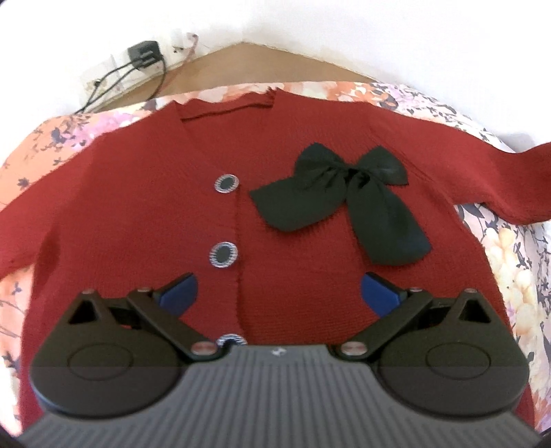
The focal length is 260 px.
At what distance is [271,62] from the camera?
1.478 ft

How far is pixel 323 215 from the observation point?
0.21 m

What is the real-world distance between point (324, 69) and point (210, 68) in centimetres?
22.3

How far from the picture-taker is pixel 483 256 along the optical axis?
167 mm

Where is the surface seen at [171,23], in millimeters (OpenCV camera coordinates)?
(-220, -383, 377)

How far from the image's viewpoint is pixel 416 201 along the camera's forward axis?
0.711 ft

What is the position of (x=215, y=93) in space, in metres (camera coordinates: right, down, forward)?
(-0.094, -0.171, 0.333)

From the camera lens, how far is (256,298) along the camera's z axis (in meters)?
0.17

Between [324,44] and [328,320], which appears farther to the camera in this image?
[324,44]

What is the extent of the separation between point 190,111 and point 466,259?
35.0 cm

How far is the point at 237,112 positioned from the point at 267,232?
0.590ft

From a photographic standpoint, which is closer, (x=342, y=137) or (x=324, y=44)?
(x=342, y=137)

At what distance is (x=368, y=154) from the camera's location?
10.00 inches

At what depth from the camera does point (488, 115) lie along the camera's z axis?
30.3 centimetres

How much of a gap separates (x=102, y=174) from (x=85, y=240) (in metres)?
0.09

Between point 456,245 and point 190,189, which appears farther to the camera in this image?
point 190,189

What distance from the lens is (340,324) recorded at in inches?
6.25

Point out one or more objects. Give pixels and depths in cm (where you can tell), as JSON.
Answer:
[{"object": "floral sheet", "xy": [510, 262]}, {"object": "buttons", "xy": [224, 254], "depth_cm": 18.7}]
